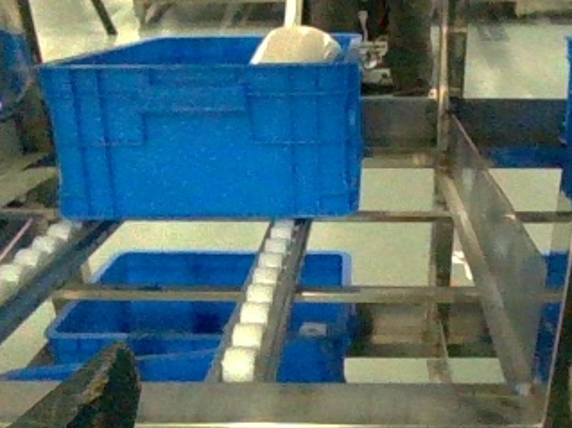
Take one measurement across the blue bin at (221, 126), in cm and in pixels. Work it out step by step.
Physical size ≈ 30.7 cm
Edge pixels: (55, 129), (360, 125)
Apparent size = √((360 − 55)² + (129 − 125)²) = 305 px
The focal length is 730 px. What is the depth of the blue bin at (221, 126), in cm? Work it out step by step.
Depth = focal length × physical size ÷ apparent size = 730 × 30.7 ÷ 305 = 73.5 cm
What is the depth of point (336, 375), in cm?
108.8
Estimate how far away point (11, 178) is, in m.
1.02
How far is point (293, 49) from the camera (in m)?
1.00
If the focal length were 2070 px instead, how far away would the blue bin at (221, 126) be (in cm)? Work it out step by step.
Depth = focal length × physical size ÷ apparent size = 2070 × 30.7 ÷ 305 = 208.4 cm
